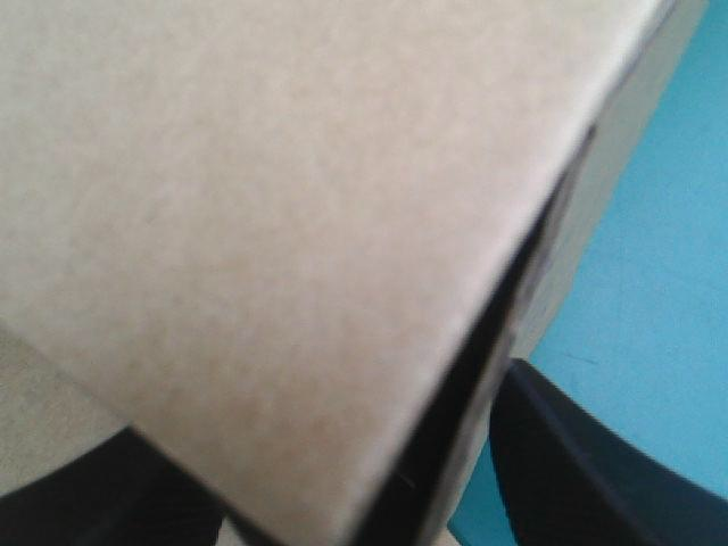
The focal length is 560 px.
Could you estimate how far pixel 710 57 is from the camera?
0.779 feet

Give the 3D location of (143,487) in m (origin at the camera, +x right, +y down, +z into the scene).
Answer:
(-0.027, 0.030, 0.071)

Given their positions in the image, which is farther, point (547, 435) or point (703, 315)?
point (703, 315)

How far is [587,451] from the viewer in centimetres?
8.3

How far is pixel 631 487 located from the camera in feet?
0.24

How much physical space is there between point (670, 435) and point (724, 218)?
0.281ft

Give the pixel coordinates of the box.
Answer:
[286,228]

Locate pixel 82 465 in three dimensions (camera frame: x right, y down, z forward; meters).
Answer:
(-0.038, 0.029, 0.076)

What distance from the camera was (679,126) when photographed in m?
0.23

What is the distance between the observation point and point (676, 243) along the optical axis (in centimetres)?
22.3

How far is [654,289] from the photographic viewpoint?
0.22 m

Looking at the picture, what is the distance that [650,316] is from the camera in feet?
0.71

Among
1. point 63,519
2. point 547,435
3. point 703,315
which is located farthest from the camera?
point 703,315

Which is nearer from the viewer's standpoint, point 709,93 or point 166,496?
point 166,496

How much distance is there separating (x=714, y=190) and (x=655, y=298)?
50 millimetres

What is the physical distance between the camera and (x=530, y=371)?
111 mm

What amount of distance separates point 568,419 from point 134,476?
0.07 m

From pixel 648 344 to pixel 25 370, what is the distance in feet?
0.90
